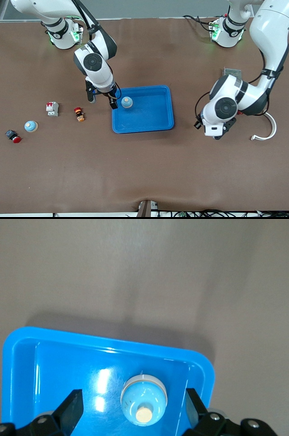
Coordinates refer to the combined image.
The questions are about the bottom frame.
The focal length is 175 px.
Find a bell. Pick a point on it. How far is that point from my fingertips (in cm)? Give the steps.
Where the fingertips would meet: pixel (133, 391), depth ≈ 16.4 cm
Bell: pixel (143, 397), depth ≈ 20.9 cm
Ahead = object depth - fingertip depth = 20.9 - 16.4 = 4.5 cm
Right of the fingertips ≈ 0.8 cm
Down from the fingertips ≈ 2.3 cm
Total distance = sqrt(ahead^2 + right^2 + down^2) = sqrt(4.5^2 + 0.8^2 + 2.3^2) = 5.1 cm
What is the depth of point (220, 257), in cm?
21.9
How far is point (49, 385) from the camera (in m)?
0.25
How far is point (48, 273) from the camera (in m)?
0.23
